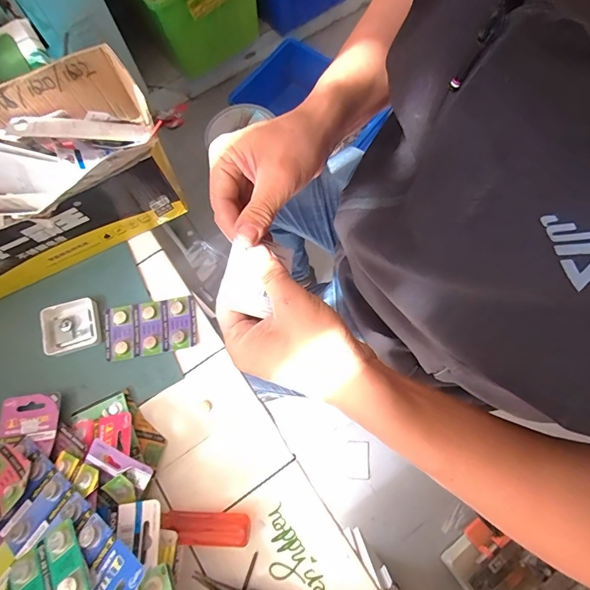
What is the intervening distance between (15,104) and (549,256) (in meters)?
0.438

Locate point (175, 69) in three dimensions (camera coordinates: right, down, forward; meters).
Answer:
(-0.398, -0.750, 1.245)

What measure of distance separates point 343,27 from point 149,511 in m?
1.639

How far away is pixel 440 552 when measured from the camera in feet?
2.933

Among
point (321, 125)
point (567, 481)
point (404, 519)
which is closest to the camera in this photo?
point (567, 481)

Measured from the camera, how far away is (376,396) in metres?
0.220

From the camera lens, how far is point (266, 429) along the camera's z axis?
1.042ft

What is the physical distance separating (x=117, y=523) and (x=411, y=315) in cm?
25.7

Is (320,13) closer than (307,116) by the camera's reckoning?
No

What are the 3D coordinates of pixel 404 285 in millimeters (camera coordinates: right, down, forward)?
(76, -7, 260)

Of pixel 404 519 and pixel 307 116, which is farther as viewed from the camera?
pixel 404 519

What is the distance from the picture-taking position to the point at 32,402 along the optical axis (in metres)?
0.321

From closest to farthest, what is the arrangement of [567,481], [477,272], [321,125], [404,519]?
1. [477,272]
2. [567,481]
3. [321,125]
4. [404,519]

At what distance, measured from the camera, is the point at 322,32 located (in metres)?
1.366

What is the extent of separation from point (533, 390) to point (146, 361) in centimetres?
29.2

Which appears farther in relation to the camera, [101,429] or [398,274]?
[101,429]

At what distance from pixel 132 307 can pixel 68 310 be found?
0.061 meters

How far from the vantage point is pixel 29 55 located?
459 millimetres

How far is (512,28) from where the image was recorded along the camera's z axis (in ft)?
0.464

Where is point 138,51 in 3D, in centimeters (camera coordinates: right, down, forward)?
(-47.7, -74.0, 114.0)

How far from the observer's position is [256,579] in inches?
11.09

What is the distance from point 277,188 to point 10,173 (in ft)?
0.851

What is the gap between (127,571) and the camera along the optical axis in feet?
0.759
